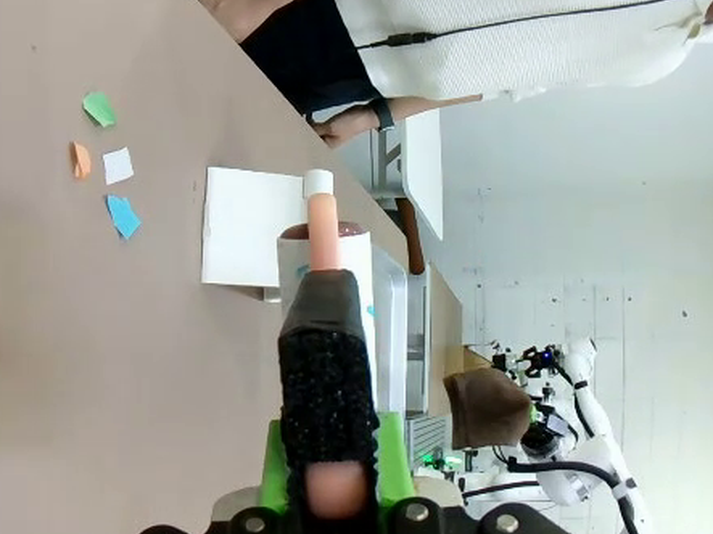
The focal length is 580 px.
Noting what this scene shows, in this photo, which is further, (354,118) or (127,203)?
(354,118)

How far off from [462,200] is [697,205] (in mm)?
1892

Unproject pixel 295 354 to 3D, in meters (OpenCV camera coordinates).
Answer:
(-0.012, 0.017, 0.112)

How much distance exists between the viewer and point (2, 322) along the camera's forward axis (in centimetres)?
26.7

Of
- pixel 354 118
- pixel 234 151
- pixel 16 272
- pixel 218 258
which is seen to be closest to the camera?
pixel 16 272

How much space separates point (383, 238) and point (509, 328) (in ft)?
11.187

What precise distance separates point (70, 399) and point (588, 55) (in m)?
0.748

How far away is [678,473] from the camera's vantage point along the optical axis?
11.545ft

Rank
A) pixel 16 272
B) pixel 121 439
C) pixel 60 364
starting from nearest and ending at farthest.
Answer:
pixel 16 272 → pixel 60 364 → pixel 121 439

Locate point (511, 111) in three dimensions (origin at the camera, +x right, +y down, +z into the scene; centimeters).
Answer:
(100.4, -101.0, 360.1)

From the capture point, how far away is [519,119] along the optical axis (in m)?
3.677

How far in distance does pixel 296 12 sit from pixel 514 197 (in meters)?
4.017

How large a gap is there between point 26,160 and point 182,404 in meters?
0.228

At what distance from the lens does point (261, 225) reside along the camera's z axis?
19.49 inches

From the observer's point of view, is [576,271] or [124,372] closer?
[124,372]

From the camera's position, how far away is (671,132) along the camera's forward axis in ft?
11.112

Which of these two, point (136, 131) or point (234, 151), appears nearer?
point (136, 131)

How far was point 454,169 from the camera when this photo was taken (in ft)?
14.442

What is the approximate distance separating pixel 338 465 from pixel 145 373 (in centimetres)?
31.3

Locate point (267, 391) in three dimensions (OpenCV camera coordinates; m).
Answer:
(-0.091, 0.129, 0.585)

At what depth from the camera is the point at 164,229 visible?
422mm

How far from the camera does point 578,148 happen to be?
3827 millimetres

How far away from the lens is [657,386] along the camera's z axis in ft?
12.291
